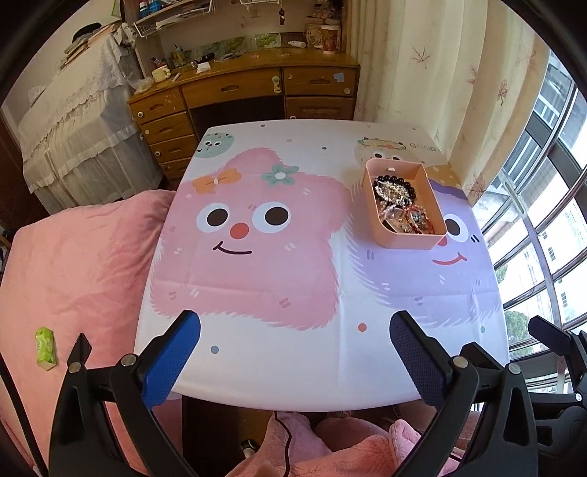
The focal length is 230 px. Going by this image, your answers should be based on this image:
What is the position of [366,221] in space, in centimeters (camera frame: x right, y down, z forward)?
(13.1, -4.8, 38.1)

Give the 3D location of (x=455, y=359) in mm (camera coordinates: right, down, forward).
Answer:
(64, 43, 63)

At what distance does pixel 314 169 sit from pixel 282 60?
0.752 meters

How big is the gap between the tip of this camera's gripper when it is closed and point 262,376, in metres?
0.201

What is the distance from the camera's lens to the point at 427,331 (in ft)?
0.923

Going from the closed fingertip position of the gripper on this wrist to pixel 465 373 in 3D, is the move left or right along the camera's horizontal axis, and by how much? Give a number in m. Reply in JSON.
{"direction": "right", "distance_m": 0.063}

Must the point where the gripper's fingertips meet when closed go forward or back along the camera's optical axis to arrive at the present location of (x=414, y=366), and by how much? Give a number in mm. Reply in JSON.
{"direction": "back", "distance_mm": 51}

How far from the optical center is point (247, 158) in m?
0.484

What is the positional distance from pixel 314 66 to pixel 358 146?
60.7 cm

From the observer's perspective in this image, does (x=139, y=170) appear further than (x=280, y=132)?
Yes

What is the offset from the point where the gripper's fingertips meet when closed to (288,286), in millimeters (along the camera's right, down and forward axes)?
(-6, 20, 203)

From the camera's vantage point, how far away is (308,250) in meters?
0.360

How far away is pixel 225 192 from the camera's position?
0.435 metres

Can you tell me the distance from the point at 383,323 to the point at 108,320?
0.648 meters

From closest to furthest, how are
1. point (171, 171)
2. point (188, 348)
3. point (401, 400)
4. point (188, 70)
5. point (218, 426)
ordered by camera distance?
point (188, 348) → point (401, 400) → point (218, 426) → point (188, 70) → point (171, 171)

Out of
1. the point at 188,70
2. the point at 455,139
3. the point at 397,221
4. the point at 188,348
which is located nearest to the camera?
the point at 188,348

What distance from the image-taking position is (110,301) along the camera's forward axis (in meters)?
0.461

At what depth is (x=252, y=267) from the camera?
351 millimetres

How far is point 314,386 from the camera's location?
26.0 centimetres

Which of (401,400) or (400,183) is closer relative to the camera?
(401,400)

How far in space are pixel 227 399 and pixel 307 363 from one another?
0.126 m

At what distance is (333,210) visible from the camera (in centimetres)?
39.6

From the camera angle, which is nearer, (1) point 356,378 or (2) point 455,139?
(1) point 356,378

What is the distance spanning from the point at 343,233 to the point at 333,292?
0.343 ft

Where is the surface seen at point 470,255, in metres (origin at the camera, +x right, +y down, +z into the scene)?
(0.342, 0.012, 0.334)

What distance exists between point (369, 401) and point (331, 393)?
0.056 m

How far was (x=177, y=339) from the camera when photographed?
8.7 cm
